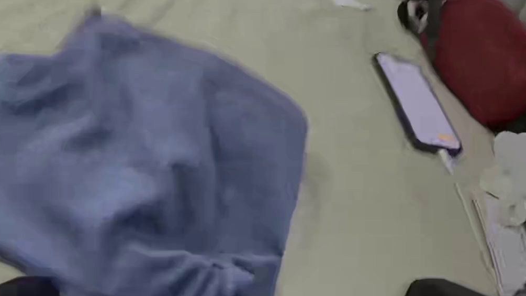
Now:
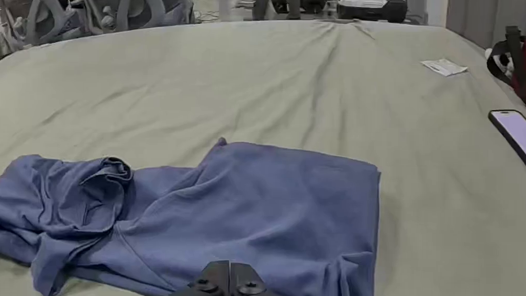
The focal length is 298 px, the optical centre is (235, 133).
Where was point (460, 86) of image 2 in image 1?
[351, 19]
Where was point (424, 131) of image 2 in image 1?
[265, 45]
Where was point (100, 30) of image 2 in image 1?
out of view
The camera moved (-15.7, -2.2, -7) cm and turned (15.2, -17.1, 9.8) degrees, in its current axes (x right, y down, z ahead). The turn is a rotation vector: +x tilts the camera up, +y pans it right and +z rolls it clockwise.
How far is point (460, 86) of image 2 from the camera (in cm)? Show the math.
In image 1: (351, 19)
Lens distortion: too large to triangulate
Depth ≈ 48.6 cm
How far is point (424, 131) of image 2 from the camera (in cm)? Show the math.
In image 1: (265, 45)
Lens distortion: too large to triangulate
Depth ≈ 37.5 cm
